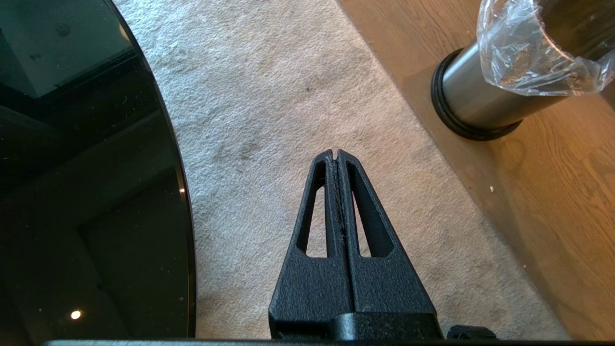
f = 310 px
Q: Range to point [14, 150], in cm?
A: 23.6 centimetres
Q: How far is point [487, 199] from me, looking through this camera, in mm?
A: 716 millimetres
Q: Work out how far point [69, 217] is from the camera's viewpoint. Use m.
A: 0.229 metres
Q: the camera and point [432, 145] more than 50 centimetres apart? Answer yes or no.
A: yes
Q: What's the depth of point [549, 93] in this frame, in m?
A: 0.434 metres
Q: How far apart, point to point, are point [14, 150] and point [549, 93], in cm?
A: 59.7 centimetres
